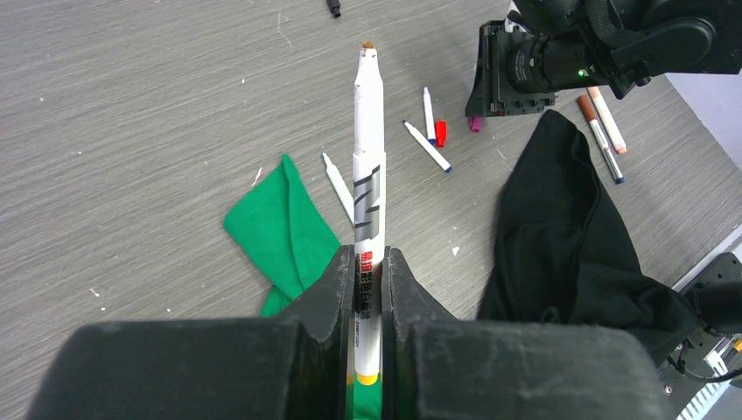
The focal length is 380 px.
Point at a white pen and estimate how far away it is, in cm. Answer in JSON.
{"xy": [413, 130], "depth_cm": 47.1}
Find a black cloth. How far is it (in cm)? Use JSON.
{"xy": [568, 279], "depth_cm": 42.6}
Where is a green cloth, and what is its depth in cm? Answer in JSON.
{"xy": [276, 227], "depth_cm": 39.4}
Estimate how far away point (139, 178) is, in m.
0.385
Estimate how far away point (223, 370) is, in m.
0.032
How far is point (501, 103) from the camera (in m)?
0.409
